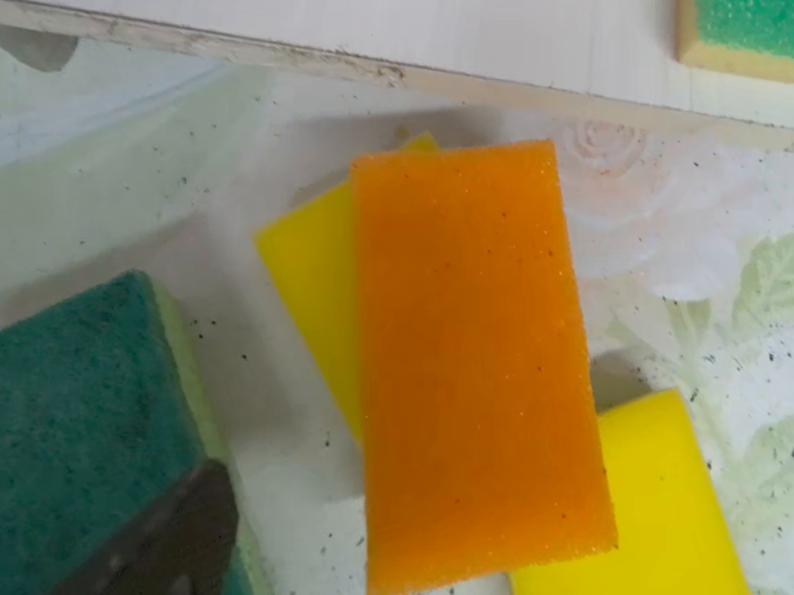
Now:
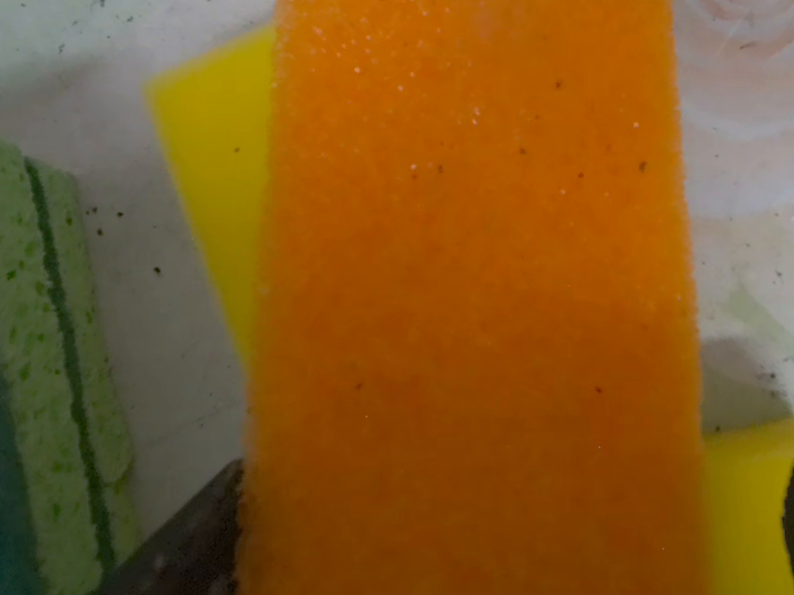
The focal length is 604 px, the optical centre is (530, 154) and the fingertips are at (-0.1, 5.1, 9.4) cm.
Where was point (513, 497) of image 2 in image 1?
[505, 428]
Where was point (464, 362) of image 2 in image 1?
[473, 363]
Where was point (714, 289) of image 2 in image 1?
[599, 320]
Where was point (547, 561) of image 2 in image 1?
[525, 458]
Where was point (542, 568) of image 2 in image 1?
[523, 462]
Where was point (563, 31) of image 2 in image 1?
[504, 186]
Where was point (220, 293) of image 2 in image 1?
[311, 355]
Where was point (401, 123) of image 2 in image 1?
[425, 243]
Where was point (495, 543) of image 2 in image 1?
[499, 453]
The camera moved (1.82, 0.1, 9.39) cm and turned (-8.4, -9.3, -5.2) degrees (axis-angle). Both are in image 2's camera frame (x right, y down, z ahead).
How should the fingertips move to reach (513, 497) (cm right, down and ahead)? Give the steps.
Same point in image 1: (505, 428)
Lens distortion: small
With the camera's turn undone = (505, 428) rotated by (8.4, 9.3, 5.2) degrees = (582, 329)
Disparity in y = 329 − 497 = -168 px
Pixels from centre = 329 − 154 = 175 px
Depth = (focal length × move down − pixels from centre × move ahead) / disparity = (604 × 0.1 − 175 × 9.39) / (-168) = (60.4 − 1643.25) / (-168) = -1582.85 / (-168) = 9.4 cm
Right of the camera ≈ -0.3 cm
Down from the camera ≈ 5.0 cm
From the fingertips = (right, down, depth) − fingertips = (-0.3, 5.0, 9.4) − (-0.1, 5.1, 9.4) = (-0.2, -0.1, 0.0) cm
Is that point where the fingertips would close? yes
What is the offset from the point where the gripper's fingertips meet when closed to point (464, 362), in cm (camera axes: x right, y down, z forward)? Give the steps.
Same point in image 1: (473, 363)
Lens distortion: small, but non-square pixels can throw off triangulation
Depth by eye ≈ 9.0 cm
Right of the camera ≈ -1.0 cm
Down from the camera ≈ 2.9 cm
From the fingertips = (right, down, depth) − fingertips = (-1.0, 2.9, 9.0) − (-0.1, 5.1, 9.4) = (-0.9, -2.2, -0.4) cm
Is that point where the fingertips would close? no
